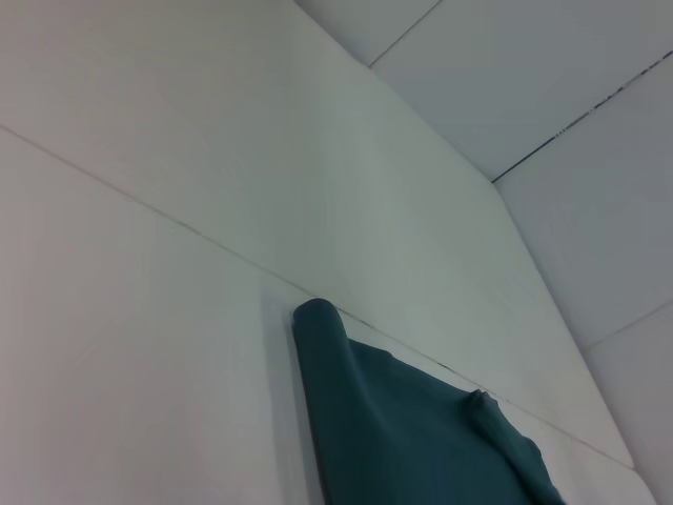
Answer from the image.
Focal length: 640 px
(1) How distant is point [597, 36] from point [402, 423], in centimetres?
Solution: roughly 82.7 centimetres
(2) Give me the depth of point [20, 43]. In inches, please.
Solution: Estimated at 15.0 inches.
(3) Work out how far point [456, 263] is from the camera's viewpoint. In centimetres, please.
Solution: It's about 77.1 centimetres away.
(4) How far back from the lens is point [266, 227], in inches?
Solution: It's about 18.6 inches away.
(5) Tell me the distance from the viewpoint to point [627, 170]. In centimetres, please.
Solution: That's 104.0 centimetres.
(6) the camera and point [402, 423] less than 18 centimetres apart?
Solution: No
